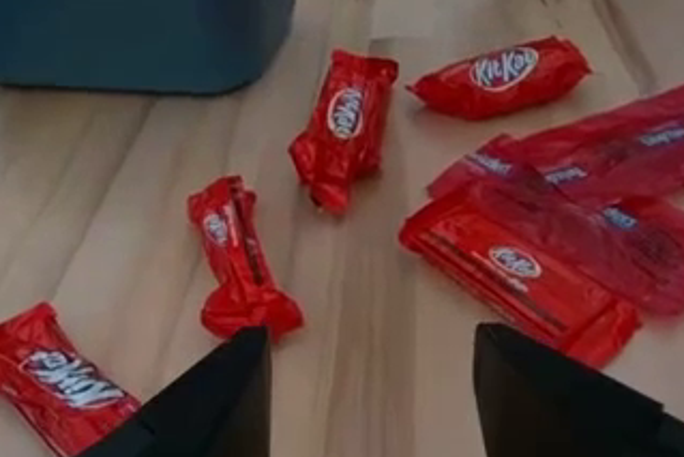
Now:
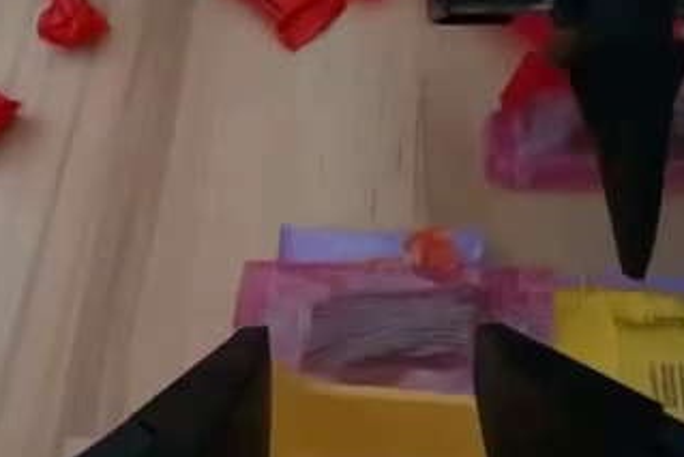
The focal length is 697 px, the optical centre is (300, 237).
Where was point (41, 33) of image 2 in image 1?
[207, 321]
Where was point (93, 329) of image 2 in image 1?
out of view
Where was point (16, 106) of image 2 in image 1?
hidden
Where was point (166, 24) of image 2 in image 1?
[377, 324]
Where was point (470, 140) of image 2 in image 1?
out of view
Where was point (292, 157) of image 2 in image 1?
out of view
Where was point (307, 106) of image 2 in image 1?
out of view
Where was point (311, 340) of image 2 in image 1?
out of view
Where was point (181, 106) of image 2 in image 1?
[417, 453]
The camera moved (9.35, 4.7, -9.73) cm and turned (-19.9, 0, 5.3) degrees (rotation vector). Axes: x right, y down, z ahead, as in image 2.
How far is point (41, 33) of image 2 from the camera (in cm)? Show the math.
Same point in image 1: (207, 321)
Lens distortion: small
Corrected for the turn = (207, 321) rotated by (19.9, 0, -5.3) degrees = (202, 85)
Disparity in x = 202 - 41 = 161 px
Pixels from centre = 202 - 300 = -98 px
Depth = (focal length * move right - pixels from centre * move ahead) / disparity = (697 * 9.35 - (-98) * (-9.73)) / 161 = (6516.95 - 953.54) / 161 = 5563.41 / 161 = 34.6 cm
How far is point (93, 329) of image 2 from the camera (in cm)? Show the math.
Same point in image 1: out of view, so can't triangulate
Depth ~ 27.7 cm
